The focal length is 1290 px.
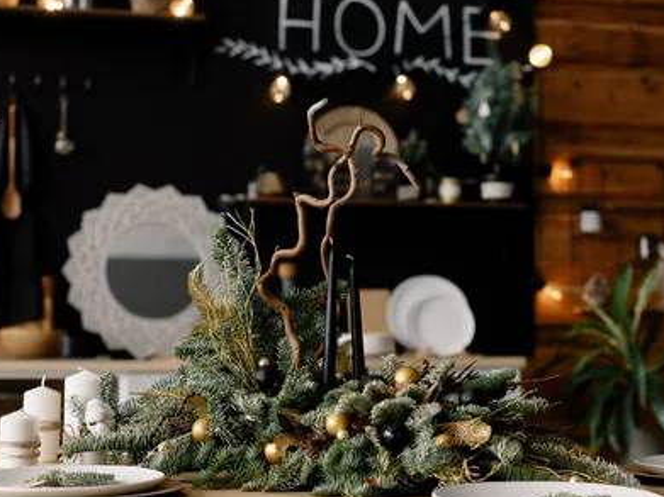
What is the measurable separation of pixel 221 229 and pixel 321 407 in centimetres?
40

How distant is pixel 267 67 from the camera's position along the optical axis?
5.35 metres

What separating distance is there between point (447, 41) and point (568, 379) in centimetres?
151

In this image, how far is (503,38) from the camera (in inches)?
215

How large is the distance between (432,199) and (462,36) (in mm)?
751

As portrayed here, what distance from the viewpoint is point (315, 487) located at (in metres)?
1.90

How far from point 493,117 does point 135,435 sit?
11.0 feet

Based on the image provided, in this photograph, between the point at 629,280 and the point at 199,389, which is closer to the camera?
the point at 199,389

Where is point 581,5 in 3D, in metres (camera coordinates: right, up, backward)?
(1.09, 1.06, -5.60)

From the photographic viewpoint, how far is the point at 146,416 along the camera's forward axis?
2.14m

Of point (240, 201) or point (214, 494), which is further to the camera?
point (240, 201)

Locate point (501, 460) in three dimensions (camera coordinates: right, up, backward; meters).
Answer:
(0.24, -0.30, -1.80)

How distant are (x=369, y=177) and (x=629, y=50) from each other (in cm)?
134

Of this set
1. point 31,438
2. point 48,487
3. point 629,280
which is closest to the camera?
point 48,487

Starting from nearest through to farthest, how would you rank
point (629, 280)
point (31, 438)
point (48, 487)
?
point (48, 487)
point (31, 438)
point (629, 280)

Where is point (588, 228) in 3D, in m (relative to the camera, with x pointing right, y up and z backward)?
(1.07, 0.09, -5.35)

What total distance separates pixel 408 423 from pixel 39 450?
2.19ft

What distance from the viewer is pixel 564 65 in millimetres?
5554

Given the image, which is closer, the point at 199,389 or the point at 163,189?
the point at 199,389

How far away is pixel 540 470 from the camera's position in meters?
1.81

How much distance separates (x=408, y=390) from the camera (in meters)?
1.91

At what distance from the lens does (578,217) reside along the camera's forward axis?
5.50m

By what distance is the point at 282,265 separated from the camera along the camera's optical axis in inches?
202
